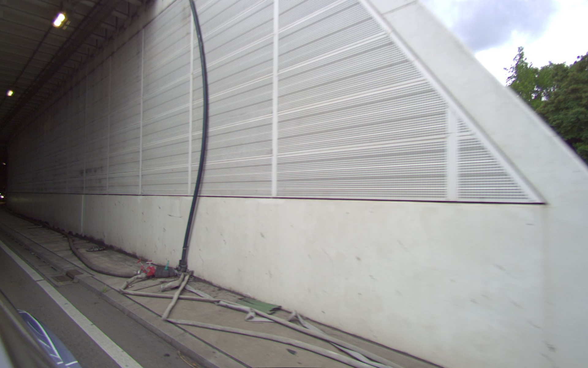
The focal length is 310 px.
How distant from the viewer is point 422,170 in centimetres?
259

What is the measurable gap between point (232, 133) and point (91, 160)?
21.0 ft

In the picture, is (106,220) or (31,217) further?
(31,217)

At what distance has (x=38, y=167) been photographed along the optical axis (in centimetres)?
1365

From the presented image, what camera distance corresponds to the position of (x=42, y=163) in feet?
43.1

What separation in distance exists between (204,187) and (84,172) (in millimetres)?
6448

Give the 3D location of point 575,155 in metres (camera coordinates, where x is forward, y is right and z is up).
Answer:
(1.95, 1.82, 0.17)

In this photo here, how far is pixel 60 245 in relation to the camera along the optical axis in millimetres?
7772

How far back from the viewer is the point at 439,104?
97.6 inches

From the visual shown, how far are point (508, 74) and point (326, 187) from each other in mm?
1738

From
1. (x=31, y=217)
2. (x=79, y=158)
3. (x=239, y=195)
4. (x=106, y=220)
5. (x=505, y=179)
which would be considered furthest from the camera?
(x=31, y=217)

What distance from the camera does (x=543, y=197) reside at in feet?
6.65

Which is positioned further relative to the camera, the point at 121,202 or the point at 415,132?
the point at 121,202

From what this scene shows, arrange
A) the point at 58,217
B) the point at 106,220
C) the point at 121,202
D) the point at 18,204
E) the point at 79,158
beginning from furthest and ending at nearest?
the point at 18,204
the point at 58,217
the point at 79,158
the point at 106,220
the point at 121,202

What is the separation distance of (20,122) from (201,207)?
2042 cm

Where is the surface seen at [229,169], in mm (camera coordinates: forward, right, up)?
(4317, -851, 190)

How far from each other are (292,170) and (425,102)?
5.15 feet

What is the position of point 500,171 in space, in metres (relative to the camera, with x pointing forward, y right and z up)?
(2.21, 1.52, 0.08)

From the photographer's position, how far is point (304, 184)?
3.40 metres

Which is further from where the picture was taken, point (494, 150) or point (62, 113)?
point (62, 113)

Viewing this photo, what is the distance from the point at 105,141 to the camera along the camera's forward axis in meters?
7.80

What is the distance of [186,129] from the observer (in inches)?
201

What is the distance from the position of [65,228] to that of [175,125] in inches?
306
